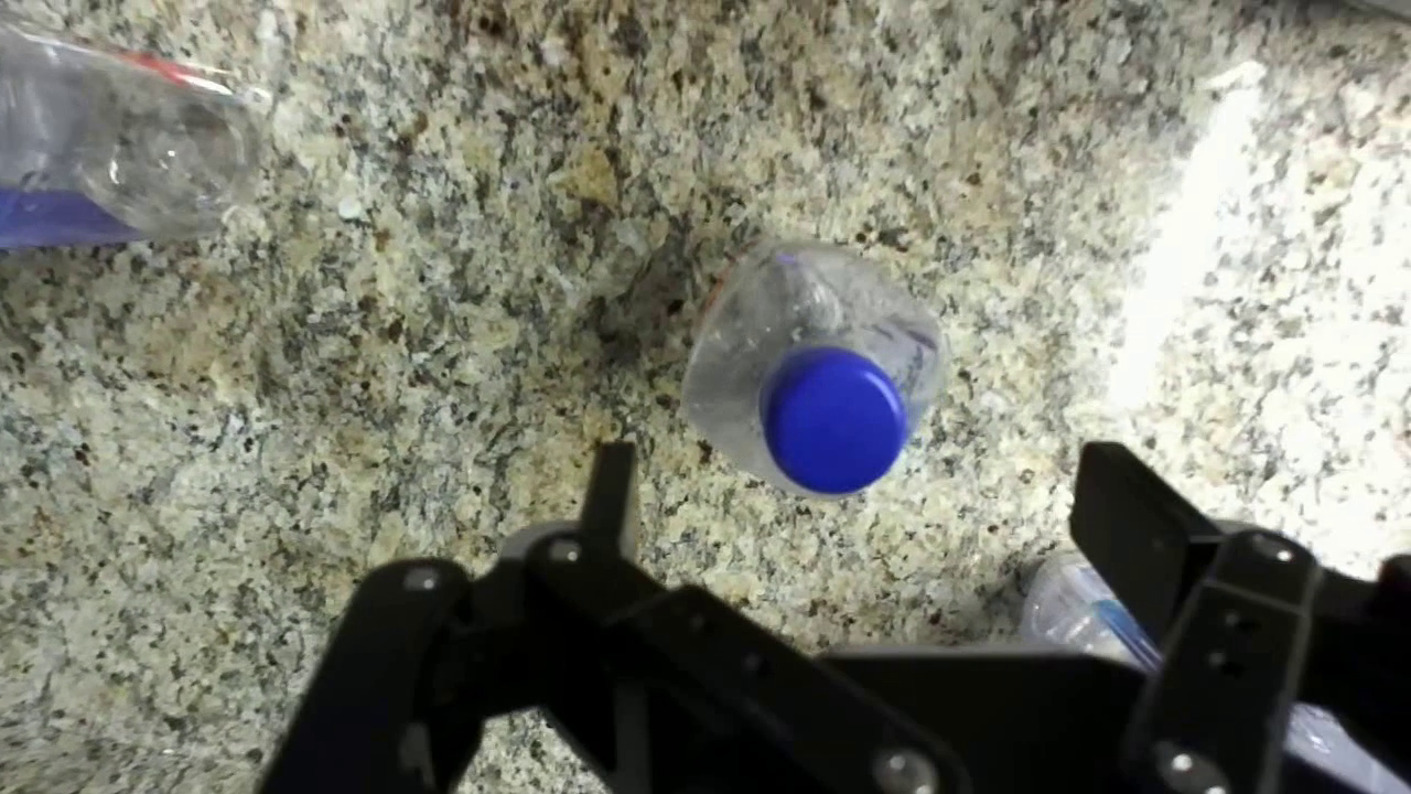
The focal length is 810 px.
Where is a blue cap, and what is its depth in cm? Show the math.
Position in the image: (836, 420)
Edge pixels: (769, 390), (899, 454)
Size in the image = sqrt((899 - 769)**2 + (454 - 390)**2) = 145 px
Real size ~ 3.1 cm
Depth = focal length * real size / size in the image = 810 * 3.1 / 145 = 17.3 cm
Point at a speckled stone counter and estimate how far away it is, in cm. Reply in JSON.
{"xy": [464, 331], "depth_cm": 34.7}
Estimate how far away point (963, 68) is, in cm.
32.0
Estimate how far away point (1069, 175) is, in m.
0.328
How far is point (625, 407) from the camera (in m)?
0.354
